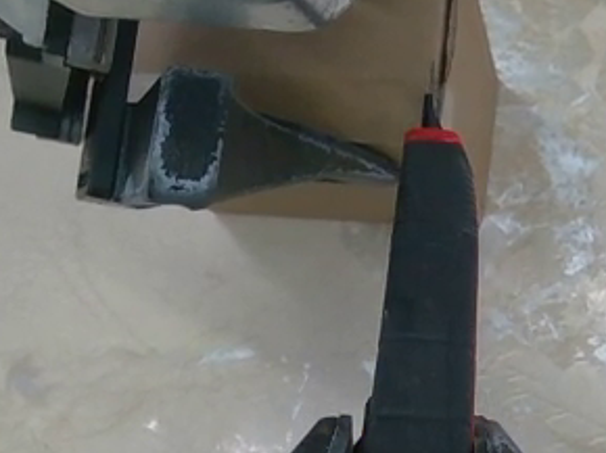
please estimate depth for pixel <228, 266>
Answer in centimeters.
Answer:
34.1
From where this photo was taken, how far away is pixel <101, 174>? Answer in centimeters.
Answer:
18.3
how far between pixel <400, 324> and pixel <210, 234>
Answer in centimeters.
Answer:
21.4
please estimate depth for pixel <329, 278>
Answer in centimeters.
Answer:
32.5
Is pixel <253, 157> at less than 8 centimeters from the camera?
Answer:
no
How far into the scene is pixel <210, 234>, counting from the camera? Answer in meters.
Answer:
0.347
